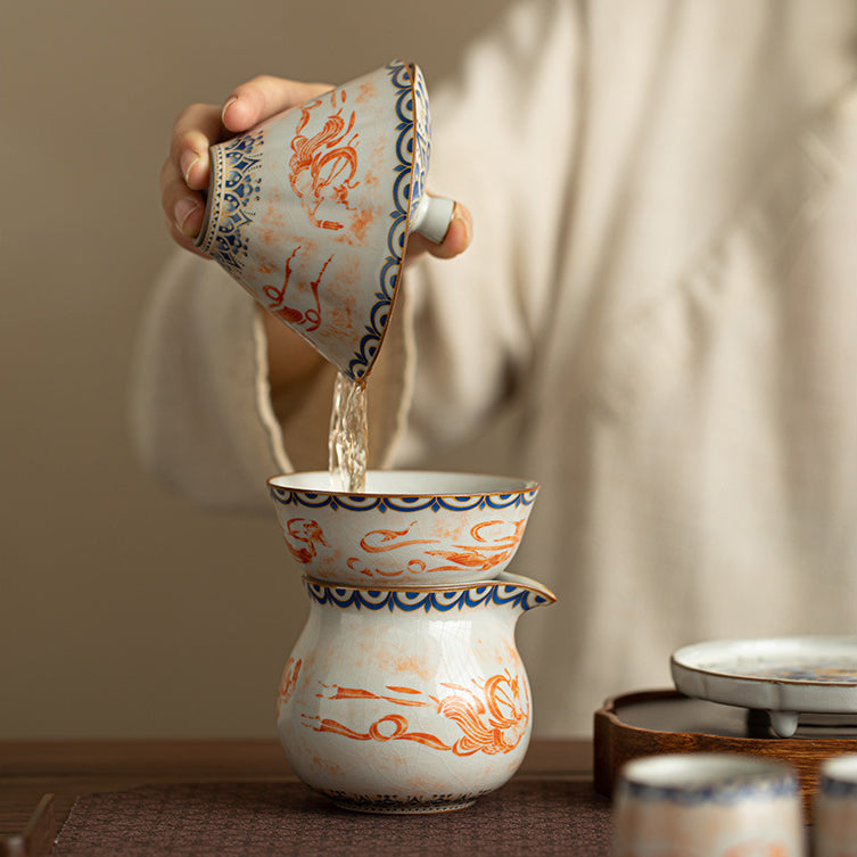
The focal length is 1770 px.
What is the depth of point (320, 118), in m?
0.635
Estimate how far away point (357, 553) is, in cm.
61.0
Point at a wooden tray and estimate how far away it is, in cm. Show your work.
Location: (707, 735)
Endpoints: (595, 728), (855, 747)
Size in the image = √((855 − 595)² + (747 − 728)²) = 261 px
True size ≈ 9.4 cm
Depth = focal length × true size ÷ size in the image = 1770 × 9.4 ÷ 261 = 63.7 cm
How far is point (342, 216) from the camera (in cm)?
61.9
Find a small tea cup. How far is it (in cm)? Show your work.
Location: (708, 807)
Endpoints: (615, 805), (799, 809)
Size in the image = √((799 − 615)² + (809 − 805)²) = 184 px
True size ≈ 5.0 cm
Depth = focal length × true size ÷ size in the image = 1770 × 5.0 ÷ 184 = 48.1 cm
